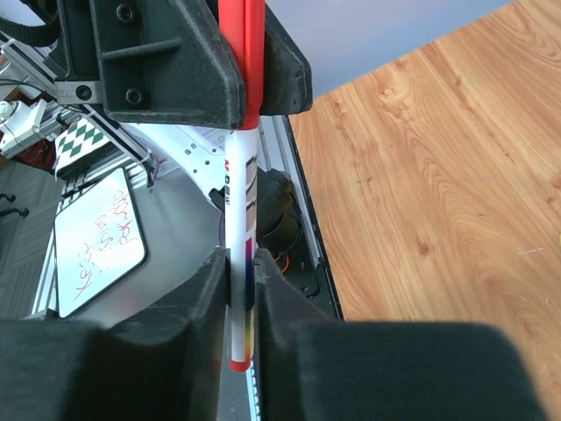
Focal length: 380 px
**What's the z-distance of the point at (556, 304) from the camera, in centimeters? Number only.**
37.9

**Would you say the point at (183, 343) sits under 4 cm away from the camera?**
no

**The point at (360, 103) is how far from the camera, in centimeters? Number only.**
62.9

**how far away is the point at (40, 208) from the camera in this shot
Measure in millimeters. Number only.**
2790

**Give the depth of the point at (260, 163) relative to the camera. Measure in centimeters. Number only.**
65.4

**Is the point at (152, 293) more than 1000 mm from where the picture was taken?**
no

